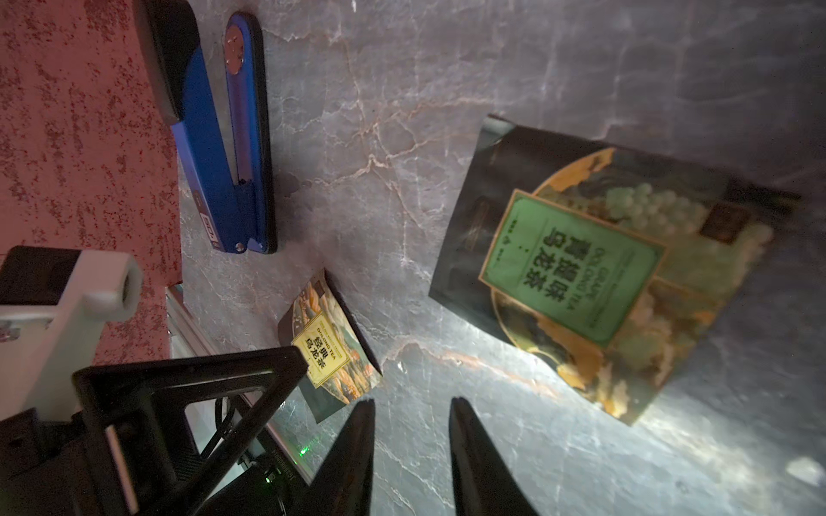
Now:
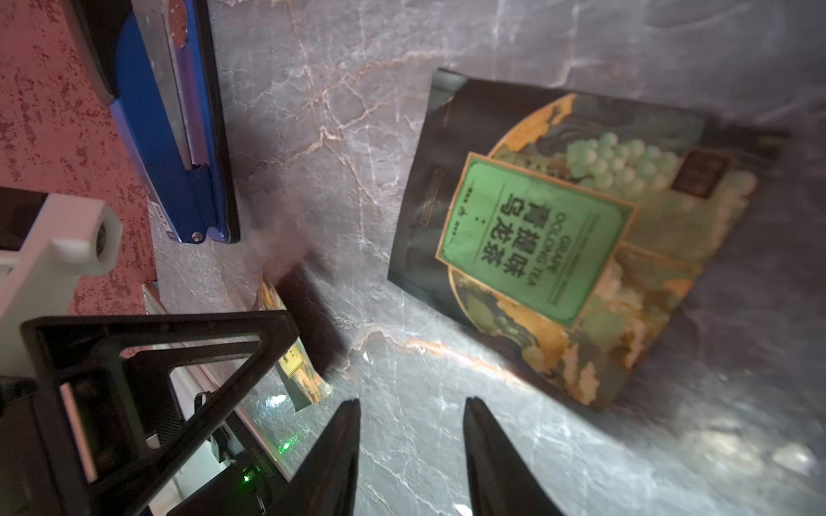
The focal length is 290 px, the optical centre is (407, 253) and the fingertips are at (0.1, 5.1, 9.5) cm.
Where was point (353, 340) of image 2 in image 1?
[388, 350]
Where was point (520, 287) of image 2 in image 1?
[560, 310]
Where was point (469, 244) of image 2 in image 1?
[512, 270]
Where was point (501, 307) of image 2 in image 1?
[540, 327]
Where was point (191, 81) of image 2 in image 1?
[242, 104]
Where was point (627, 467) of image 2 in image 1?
[653, 476]
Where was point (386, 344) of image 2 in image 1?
[422, 355]
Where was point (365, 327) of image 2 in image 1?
[402, 339]
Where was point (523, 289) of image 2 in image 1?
[563, 312]
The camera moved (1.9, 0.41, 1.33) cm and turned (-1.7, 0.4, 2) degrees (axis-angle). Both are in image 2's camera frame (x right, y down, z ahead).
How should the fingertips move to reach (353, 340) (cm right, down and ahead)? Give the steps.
Same point in image 1: (388, 350)
Lens distortion: small
With the camera's turn undone = (388, 350) rotated by (1.7, -0.4, -2) degrees = (389, 341)
Parallax in x = 389 - 353 = 36 px
Pixels from centre = 389 - 407 = -18 px
Depth = (focal length * move right - pixels from centre * move ahead) / parallax = (290 * 1.9 - (-18) * 1.33) / 36 = (551 - (-23.94)) / 36 = 574.94 / 36 = 16.0 cm
Right of the camera ~ -3.0 cm
Down from the camera ~ 4.5 cm
Offset = (right, down, depth) - fingertips = (-3.0, 4.5, 16.0) - (0.1, 5.1, 9.5) = (-3.1, -0.6, 6.5) cm
Is that point where the fingertips would close? no
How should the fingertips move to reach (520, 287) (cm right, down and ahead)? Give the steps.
Same point in image 1: (560, 310)
Lens distortion: small
With the camera's turn undone = (560, 310) rotated by (1.7, -0.4, -2) degrees = (558, 296)
Parallax in x = 558 - 520 = 38 px
Pixels from centre = 558 - 407 = 151 px
Depth = (focal length * move right - pixels from centre * move ahead) / parallax = (290 * 1.9 - 151 * 1.33) / 38 = (551 - 200.83) / 38 = 350.17 / 38 = 9.2 cm
Right of the camera = (x - centre x) * depth / focal length = (520 - 407) * 9.2 / 290 = 3.6 cm
Down from the camera = (y - centre y) * depth / focal length = (287 - 253) * 9.2 / 290 = 1.1 cm
Offset = (right, down, depth) - fingertips = (3.6, 1.1, 9.2) - (0.1, 5.1, 9.5) = (3.5, -4.0, -0.3) cm
Is that point where the fingertips would close? no
